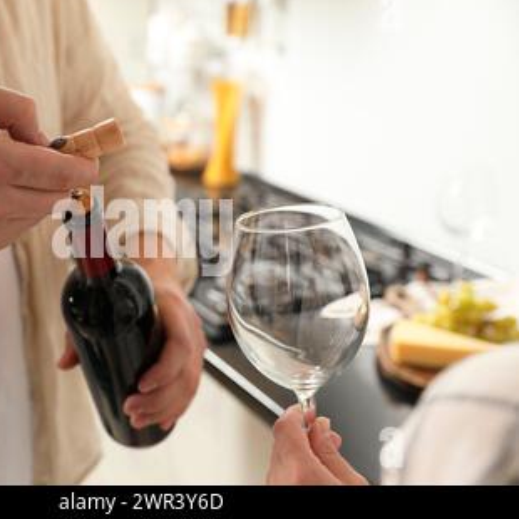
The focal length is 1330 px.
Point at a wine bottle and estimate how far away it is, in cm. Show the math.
Pixel: (109, 322)
Edges: (82, 191), (136, 446)
Apparent size = sqrt((136 - 82)**2 + (446 - 191)**2) = 261 px
True size ~ 25.2 cm
Distance from the camera = focal length * true size / apparent size = 1330 * 25.2 / 261 = 128.4 cm
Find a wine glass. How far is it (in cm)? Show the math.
Pixel: (298, 295)
Edges: (290, 206), (305, 424)
Apparent size = sqrt((305 - 290)**2 + (424 - 206)**2) = 219 px
True size ~ 17.2 cm
Distance from the camera = focal length * true size / apparent size = 1330 * 17.2 / 219 = 104.5 cm
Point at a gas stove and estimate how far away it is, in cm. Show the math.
Pixel: (370, 240)
Edges: (200, 243), (474, 273)
Apparent size = sqrt((474 - 200)**2 + (273 - 243)**2) = 276 px
True size ~ 41.7 cm
Distance from the camera = focal length * true size / apparent size = 1330 * 41.7 / 276 = 200.9 cm
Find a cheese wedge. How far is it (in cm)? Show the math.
Pixel: (431, 345)
Edges: (389, 344), (496, 347)
Apparent size = sqrt((496 - 389)**2 + (347 - 344)**2) = 107 px
True size ~ 12.6 cm
Distance from the camera = focal length * true size / apparent size = 1330 * 12.6 / 107 = 156.6 cm
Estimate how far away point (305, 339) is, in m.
1.053
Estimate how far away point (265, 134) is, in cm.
260.9
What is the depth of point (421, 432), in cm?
81.4
